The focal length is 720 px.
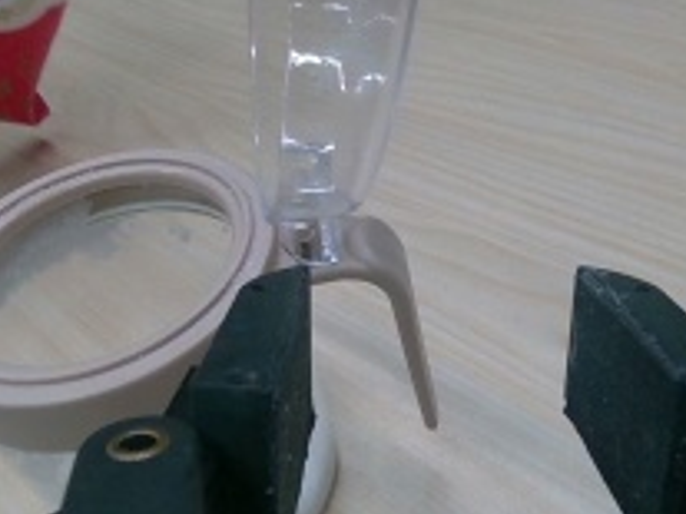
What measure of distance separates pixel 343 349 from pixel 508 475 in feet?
0.24

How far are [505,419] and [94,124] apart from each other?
0.27m

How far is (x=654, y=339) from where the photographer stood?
7.9cm

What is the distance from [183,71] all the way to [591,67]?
0.22 m

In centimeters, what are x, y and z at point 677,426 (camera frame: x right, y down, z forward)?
(3.5, 1.7, 7.2)

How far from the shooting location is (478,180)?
30.7cm

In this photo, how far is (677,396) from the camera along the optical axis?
0.07m

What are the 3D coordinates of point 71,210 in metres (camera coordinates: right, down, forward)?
(-0.068, -0.012, 0.184)

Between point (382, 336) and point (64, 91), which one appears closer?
point (382, 336)

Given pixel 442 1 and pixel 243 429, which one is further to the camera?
pixel 442 1

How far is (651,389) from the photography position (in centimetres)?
7.7

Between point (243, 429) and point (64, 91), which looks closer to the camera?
point (243, 429)

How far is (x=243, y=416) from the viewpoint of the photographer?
0.07 m

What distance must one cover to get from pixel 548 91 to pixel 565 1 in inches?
3.92

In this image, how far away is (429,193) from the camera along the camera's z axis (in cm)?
30.6

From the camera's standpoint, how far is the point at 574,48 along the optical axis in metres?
0.38

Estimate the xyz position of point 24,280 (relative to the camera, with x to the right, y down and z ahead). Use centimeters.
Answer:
(-7.7, 0.6, 17.9)

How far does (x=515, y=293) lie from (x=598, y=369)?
16.6 centimetres

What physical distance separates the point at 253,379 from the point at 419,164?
0.26 m

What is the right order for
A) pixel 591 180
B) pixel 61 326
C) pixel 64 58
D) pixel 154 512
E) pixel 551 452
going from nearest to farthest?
pixel 154 512 < pixel 61 326 < pixel 551 452 < pixel 591 180 < pixel 64 58

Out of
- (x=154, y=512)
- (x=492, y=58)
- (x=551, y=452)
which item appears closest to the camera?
(x=154, y=512)

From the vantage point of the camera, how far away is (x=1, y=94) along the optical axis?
1.093 feet

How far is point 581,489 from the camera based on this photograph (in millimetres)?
199
